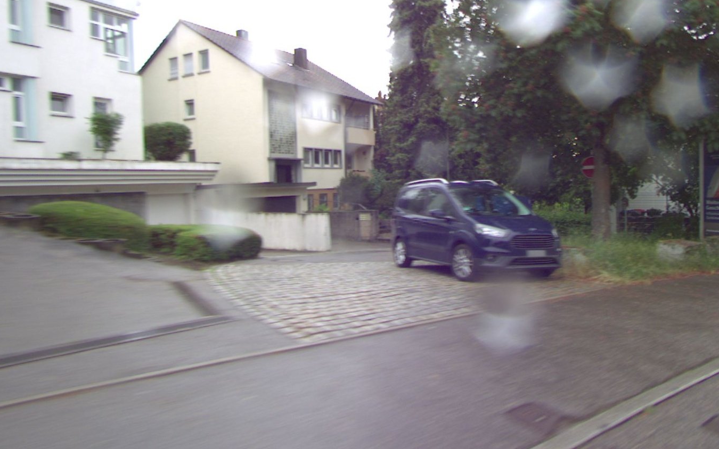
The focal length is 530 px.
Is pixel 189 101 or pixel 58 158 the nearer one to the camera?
pixel 58 158

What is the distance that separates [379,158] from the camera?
35970 mm

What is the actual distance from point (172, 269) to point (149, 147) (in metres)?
15.2

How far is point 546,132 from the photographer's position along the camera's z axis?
1365 centimetres

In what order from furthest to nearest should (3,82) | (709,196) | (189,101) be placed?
(189,101) > (3,82) > (709,196)

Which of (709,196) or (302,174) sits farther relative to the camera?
(302,174)

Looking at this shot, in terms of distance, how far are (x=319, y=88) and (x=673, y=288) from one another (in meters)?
24.1

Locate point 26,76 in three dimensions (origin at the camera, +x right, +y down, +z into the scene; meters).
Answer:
(-9.77, -4.19, 15.60)

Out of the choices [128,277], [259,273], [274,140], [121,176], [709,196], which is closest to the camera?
[128,277]

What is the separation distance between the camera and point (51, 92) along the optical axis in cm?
1703

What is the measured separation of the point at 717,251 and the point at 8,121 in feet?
59.0

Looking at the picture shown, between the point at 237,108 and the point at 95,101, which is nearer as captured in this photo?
the point at 95,101

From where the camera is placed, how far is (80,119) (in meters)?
17.6

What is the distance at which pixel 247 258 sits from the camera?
12.2m

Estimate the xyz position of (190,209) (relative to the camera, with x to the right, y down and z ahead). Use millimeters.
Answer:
(-6824, -613, 21601)

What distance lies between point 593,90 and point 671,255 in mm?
3379

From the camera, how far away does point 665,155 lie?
617 inches

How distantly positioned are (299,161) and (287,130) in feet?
5.78

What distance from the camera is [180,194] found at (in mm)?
21419

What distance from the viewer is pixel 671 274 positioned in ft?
29.5

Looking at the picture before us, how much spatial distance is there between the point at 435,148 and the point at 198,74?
13878 millimetres

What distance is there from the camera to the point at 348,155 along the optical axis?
36309mm

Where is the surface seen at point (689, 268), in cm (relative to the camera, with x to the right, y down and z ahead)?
(595, 76, 943)
